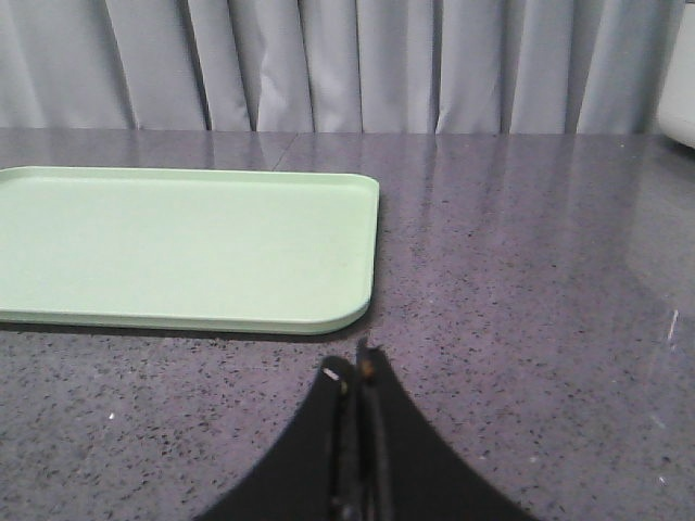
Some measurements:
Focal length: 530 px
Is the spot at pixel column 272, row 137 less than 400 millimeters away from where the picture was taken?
no
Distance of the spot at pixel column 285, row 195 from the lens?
490 millimeters
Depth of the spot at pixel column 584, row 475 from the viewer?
204 millimeters
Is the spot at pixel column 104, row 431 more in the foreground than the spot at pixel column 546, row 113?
yes
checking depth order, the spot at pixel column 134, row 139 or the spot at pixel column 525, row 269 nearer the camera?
the spot at pixel column 525, row 269
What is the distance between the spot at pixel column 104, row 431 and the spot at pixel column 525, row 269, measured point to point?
266 millimeters
